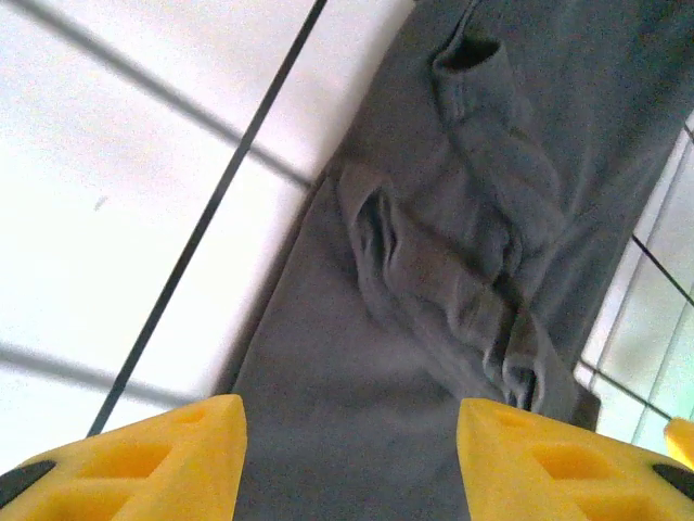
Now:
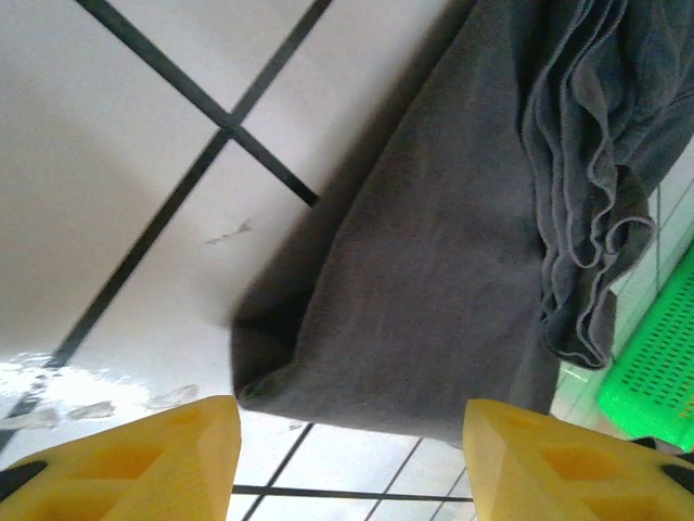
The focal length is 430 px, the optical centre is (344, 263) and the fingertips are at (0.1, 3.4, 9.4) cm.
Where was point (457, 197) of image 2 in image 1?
[325, 381]
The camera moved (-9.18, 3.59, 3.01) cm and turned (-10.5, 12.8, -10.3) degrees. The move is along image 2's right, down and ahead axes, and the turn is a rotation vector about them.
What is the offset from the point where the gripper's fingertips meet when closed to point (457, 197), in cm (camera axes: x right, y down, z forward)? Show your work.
Same point in image 1: (325, 381)
Lens distortion: small
With the camera's turn undone = (325, 381) rotated by (10.5, -12.8, 10.3) degrees = (214, 289)
Parallax in x = 214 - 457 = -243 px
Pixels from centre = 214 - 344 = -130 px
Depth = (focal length * move right - pixels from centre * move ahead) / parallax = (430 * (-9.18) - (-130) * 3.01) / (-243) = (-3947.4 - (-391.3)) / (-243) = -3556.1 / (-243) = 14.6 cm
Right of the camera = (x - centre x) * depth / focal length = (457 - 344) * 14.6 / 430 = 3.8 cm
Down from the camera = (y - centre y) * depth / focal length = (197 - 263) * 14.6 / 430 = -2.2 cm
From the fingertips = (right, down, depth) - fingertips = (3.8, -2.2, 14.6) - (0.1, 3.4, 9.4) = (3.7, -5.6, 5.2) cm
Is that point where the fingertips would close? no
